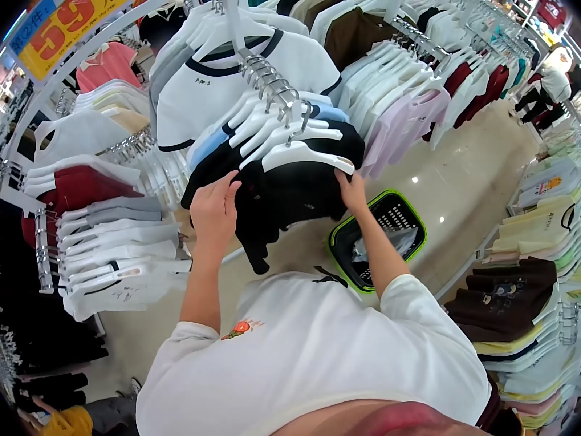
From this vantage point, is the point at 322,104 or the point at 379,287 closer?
the point at 379,287

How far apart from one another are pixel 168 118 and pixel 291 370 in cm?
52.4

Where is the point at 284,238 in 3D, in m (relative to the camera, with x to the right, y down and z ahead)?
(-0.039, 0.134, 1.465)

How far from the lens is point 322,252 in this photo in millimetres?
1400

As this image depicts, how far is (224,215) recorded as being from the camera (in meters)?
0.344

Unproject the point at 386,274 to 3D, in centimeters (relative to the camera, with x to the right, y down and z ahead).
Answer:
(20.1, 11.8, 42.6)

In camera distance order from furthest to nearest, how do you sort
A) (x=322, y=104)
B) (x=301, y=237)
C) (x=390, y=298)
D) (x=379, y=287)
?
(x=301, y=237)
(x=322, y=104)
(x=379, y=287)
(x=390, y=298)

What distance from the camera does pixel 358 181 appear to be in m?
0.527

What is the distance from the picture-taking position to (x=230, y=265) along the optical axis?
1292mm

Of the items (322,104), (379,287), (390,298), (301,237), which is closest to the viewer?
(390,298)

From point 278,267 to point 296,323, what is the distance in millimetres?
1074

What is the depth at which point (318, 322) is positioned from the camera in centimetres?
28.7

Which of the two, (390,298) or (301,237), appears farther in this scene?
(301,237)

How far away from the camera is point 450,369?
163 mm

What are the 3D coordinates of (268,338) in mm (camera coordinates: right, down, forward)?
(-28, 151, 252)

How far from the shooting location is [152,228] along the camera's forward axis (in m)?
0.515

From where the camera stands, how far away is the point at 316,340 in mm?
242

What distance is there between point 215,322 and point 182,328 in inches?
2.78

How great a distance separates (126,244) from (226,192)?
0.321 meters

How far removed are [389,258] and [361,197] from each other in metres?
0.163

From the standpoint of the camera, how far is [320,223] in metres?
1.547

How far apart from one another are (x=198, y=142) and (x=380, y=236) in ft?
1.524
